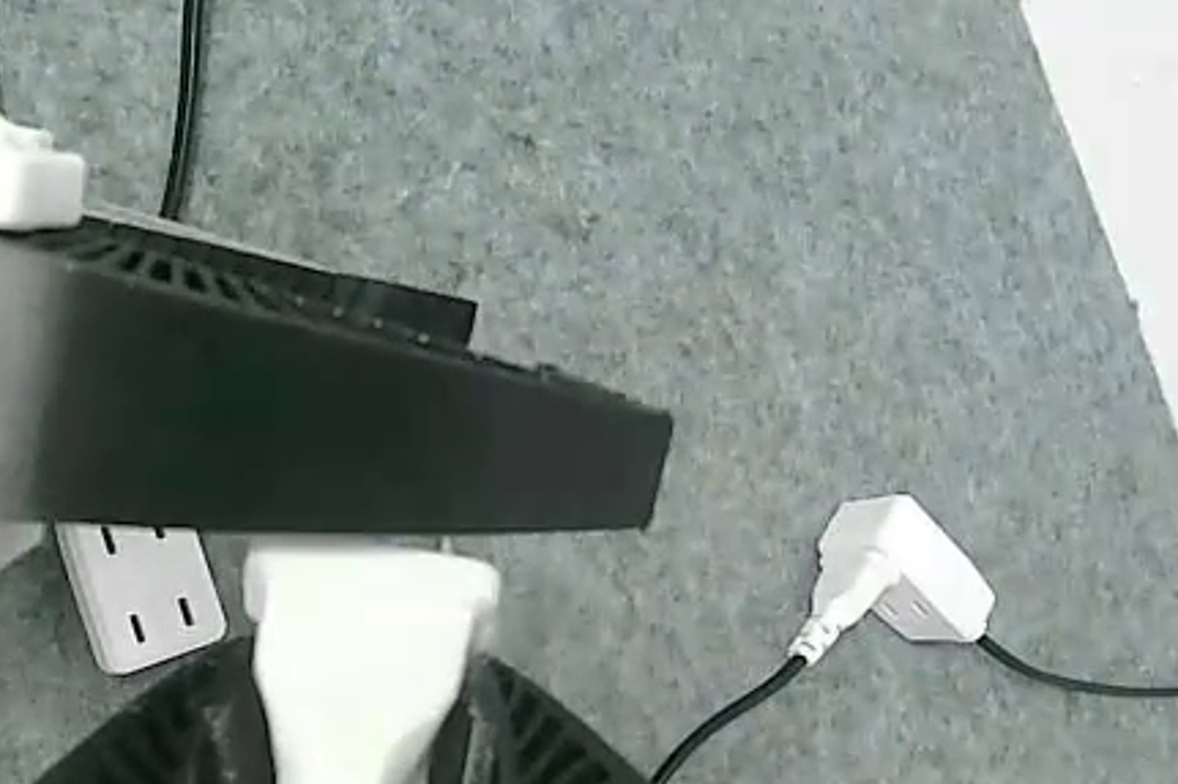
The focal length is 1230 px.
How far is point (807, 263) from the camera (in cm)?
40.3
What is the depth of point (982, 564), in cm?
41.7
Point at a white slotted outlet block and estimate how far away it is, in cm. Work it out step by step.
Pixel: (143, 580)
Edges: (80, 605), (205, 565)
Size in the image = sqrt((205 - 80)^2 + (605 - 565)^2) = 131 px
Physical size: about 3.0 cm
Depth = focal length * physical size / size in the image = 1230 * 3.0 / 131 = 28.2 cm
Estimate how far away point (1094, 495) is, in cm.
44.0
